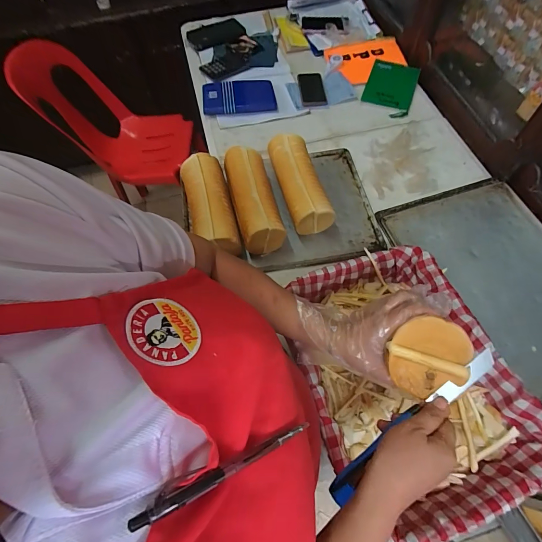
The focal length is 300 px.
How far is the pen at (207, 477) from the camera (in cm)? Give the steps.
Opposite edges: (127, 524), (308, 424)
Actual span across the view ≈ 14.0 cm
Apparent span = sqrt((308 - 127)^2 + (524 - 424)^2) = 207 px
Distance from the camera = focal length * actual span / apparent span = 300 * 14.0 / 207 = 20.3 cm
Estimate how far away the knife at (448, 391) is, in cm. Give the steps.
Opposite edges: (332, 497), (490, 350)
Actual span across the view ≈ 24.4 cm
Apparent span = sqrt((490 - 332)^2 + (497 - 350)^2) = 216 px
Distance from the camera = focal length * actual span / apparent span = 300 * 24.4 / 216 = 33.9 cm
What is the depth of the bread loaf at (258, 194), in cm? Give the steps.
Opposite edges: (235, 146), (270, 253)
Actual span across the view ≈ 25.8 cm
Apparent span = sqrt((270 - 235)^2 + (253 - 146)^2) = 113 px
Distance from the camera = focal length * actual span / apparent span = 300 * 25.8 / 113 = 68.5 cm
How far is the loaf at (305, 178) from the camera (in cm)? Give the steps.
Opposite edges: (282, 134), (319, 233)
Actual span across the view ≈ 25.5 cm
Apparent span = sqrt((319 - 282)^2 + (233 - 134)^2) = 106 px
Distance from the camera = focal length * actual span / apparent span = 300 * 25.5 / 106 = 72.2 cm
